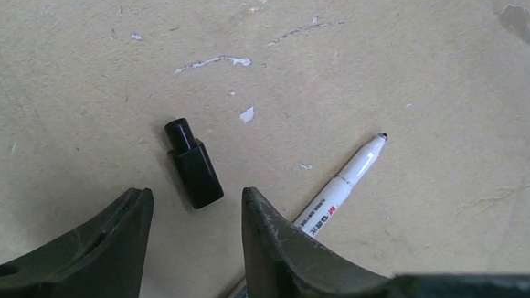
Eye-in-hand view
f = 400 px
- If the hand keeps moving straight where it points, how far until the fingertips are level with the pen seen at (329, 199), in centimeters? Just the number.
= 1.0
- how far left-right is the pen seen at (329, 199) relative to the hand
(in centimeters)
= right 5.7
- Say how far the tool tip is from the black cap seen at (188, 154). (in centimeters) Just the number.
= 1.5
